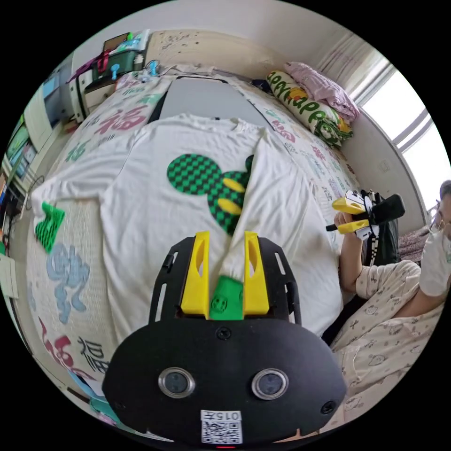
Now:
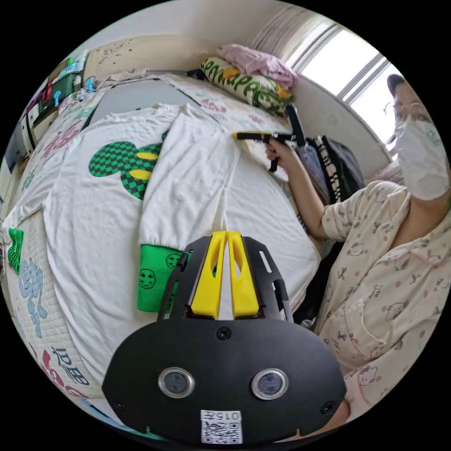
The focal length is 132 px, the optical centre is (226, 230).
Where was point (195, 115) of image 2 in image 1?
[274, 145]
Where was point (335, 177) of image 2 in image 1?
[377, 237]
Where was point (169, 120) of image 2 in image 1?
[250, 143]
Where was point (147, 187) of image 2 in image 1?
[237, 225]
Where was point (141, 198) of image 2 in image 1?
[229, 234]
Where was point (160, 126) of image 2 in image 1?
[243, 150]
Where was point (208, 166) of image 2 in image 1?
[286, 211]
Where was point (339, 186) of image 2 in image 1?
[377, 247]
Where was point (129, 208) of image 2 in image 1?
[216, 241]
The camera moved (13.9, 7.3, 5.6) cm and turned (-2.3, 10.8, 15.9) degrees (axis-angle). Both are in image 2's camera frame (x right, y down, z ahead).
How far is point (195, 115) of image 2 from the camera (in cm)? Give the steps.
Match in image 1: (274, 145)
Lens distortion: too large to triangulate
Depth ≈ 44.5 cm
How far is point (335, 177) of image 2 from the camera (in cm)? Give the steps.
Match in image 1: (377, 237)
Lens distortion: too large to triangulate
Depth ≈ 48.7 cm
